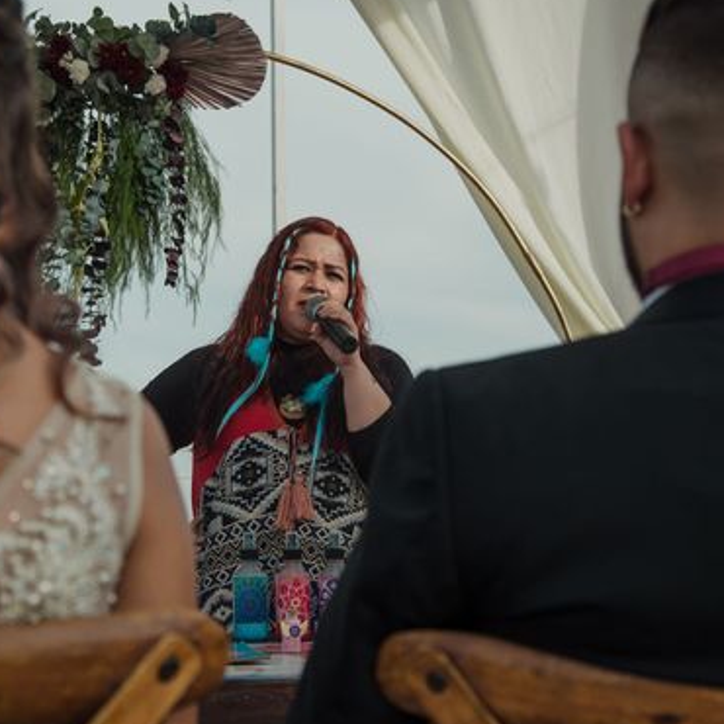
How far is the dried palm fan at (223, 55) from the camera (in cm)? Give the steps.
Endpoints: (167, 61), (267, 61)
Physical size ≈ 23.0 cm
Size in the image = 267 - 167 = 100 px
Focal length ≈ 1750 px
Distance = focal length * physical size / size in the image = 1750 * 23.0 / 100 = 402.5 cm
